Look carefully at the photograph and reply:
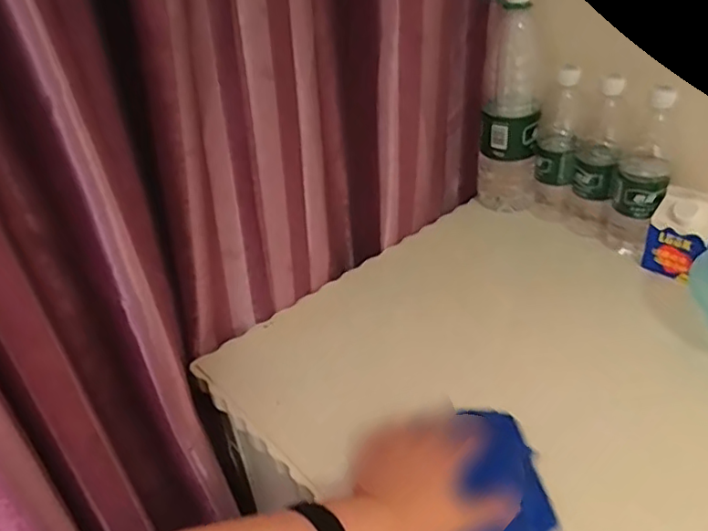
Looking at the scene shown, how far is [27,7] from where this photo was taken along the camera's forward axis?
40.6 cm

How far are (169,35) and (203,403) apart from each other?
0.50 m

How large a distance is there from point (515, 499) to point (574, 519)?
0.05 metres

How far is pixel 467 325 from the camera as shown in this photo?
74.1 cm

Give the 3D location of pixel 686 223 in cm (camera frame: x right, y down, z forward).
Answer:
(40.4, -5.0, 72.5)

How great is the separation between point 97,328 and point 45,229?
0.447 ft

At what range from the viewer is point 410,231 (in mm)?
905

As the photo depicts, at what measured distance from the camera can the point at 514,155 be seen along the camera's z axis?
2.906ft

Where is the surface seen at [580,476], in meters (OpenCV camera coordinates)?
(0.205, 0.191, 0.540)

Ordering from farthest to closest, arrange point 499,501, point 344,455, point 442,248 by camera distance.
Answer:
point 442,248, point 344,455, point 499,501

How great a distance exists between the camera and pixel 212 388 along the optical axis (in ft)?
2.25

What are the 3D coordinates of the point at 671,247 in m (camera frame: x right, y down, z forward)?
(0.400, -0.022, 0.753)

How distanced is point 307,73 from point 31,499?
0.49 meters

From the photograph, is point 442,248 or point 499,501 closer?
point 499,501

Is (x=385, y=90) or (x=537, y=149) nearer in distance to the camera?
(x=385, y=90)

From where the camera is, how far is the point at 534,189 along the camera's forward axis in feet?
3.08

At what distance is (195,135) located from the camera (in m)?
0.60

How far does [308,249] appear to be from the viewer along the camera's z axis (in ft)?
2.54

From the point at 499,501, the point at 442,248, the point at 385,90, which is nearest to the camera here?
the point at 499,501

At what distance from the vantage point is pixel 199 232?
2.079 feet

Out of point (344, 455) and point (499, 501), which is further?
point (344, 455)

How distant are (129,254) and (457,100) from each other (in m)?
0.58

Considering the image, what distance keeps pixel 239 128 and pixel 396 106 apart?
0.24 m
